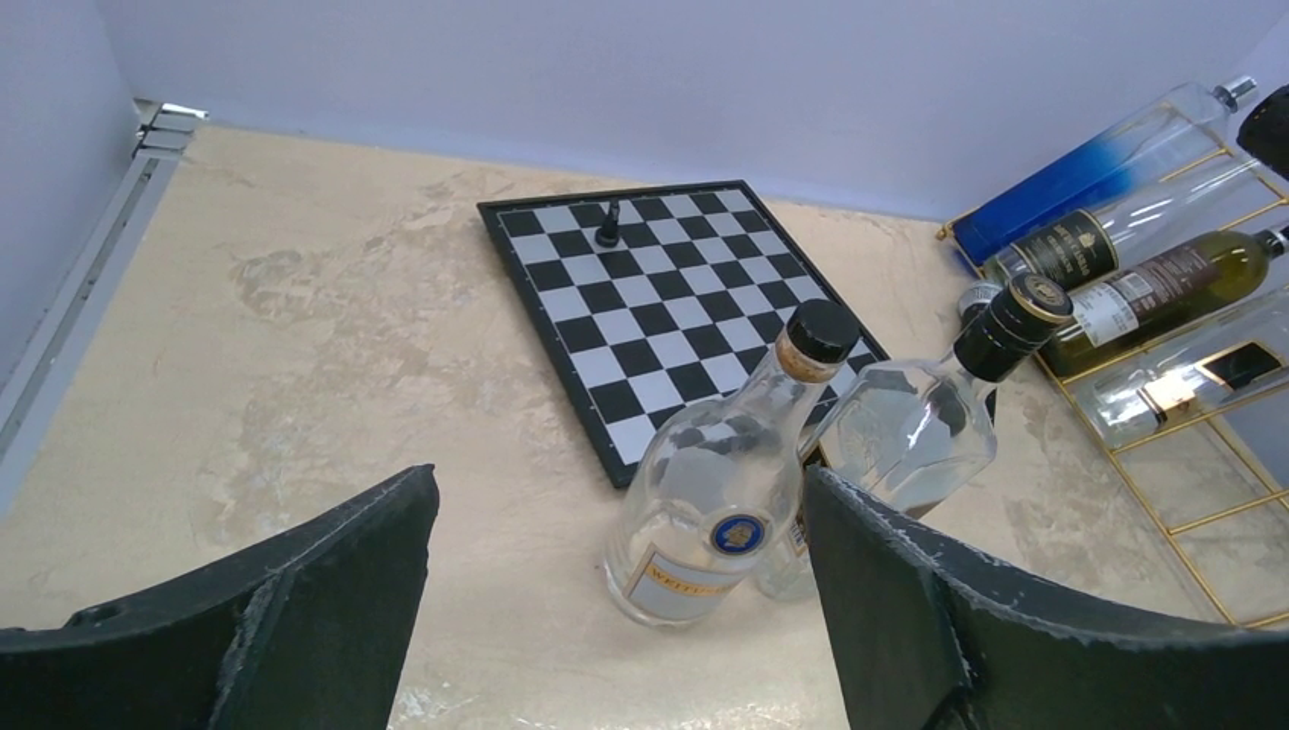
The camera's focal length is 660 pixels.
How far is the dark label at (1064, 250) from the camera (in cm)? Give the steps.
Real size ≈ 7.1 cm
Opposite edges: (1051, 224), (1081, 284)
Apparent size = √((1081 − 1051)² + (284 − 224)²) = 67 px
Distance = focal length × real size / apparent size = 660 × 7.1 / 67 = 69.9 cm
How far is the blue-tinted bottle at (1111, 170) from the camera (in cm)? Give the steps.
Real size ≈ 7.4 cm
Opposite edges: (1091, 138), (1125, 194)
Apparent size = √((1125 − 1091)² + (194 − 138)²) = 66 px
Distance = focal length × real size / apparent size = 660 × 7.4 / 66 = 74.0 cm
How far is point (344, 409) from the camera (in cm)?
46.7
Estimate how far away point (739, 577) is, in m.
0.362
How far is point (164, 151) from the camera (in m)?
0.595
